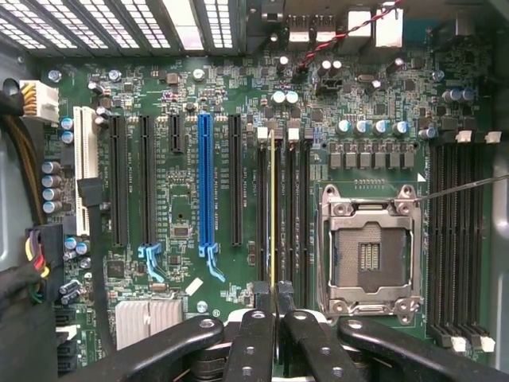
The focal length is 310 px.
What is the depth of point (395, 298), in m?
0.224
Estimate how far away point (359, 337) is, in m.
0.094
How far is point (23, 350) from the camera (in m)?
0.174
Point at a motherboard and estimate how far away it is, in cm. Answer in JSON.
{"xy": [248, 170], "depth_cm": 22.5}
